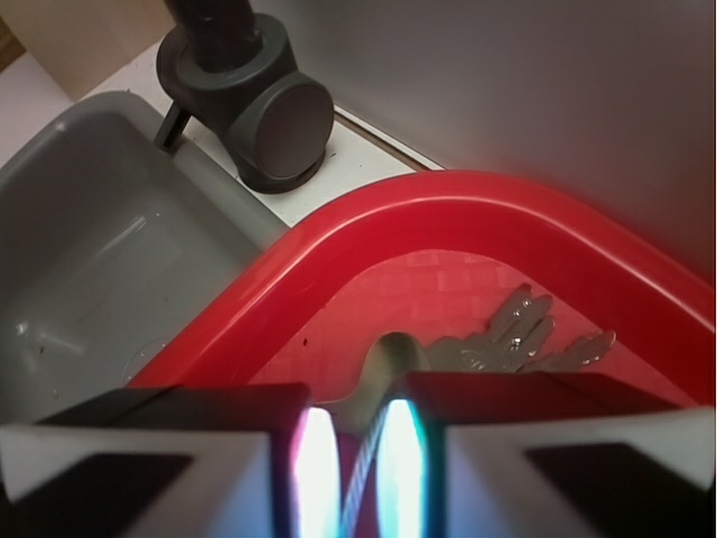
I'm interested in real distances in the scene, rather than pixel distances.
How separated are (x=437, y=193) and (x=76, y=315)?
213 millimetres

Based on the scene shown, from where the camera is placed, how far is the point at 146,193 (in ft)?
0.707

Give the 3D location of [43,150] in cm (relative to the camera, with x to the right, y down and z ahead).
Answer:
(-15.6, -6.5, 18.0)

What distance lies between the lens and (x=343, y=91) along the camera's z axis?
0.148 meters

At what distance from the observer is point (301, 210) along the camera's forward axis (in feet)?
0.449

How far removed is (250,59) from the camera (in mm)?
104

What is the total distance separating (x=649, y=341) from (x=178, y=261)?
0.208m

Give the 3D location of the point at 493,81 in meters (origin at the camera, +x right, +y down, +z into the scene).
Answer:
(0.042, -0.053, 0.098)

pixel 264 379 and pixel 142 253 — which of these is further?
pixel 142 253

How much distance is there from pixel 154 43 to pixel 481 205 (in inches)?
8.49

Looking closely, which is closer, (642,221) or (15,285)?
(642,221)

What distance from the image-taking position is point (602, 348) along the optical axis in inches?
3.56

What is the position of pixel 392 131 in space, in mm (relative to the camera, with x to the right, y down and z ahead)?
(20, -55, 141)

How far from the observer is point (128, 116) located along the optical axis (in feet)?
0.586

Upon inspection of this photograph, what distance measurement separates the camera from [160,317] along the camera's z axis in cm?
19.7

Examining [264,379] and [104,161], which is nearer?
[264,379]

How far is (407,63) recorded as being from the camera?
0.116m

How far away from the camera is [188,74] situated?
10.6 cm

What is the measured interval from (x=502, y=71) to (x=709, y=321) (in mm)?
79

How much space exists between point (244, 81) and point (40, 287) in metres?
0.194

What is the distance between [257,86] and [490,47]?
0.213 feet
